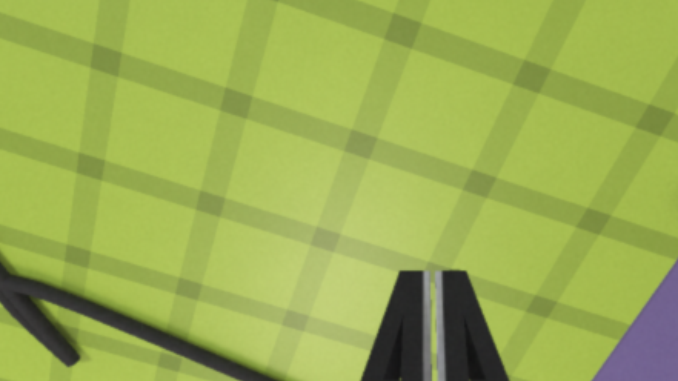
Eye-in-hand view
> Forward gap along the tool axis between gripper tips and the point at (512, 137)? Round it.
9 centimetres
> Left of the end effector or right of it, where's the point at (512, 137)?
right
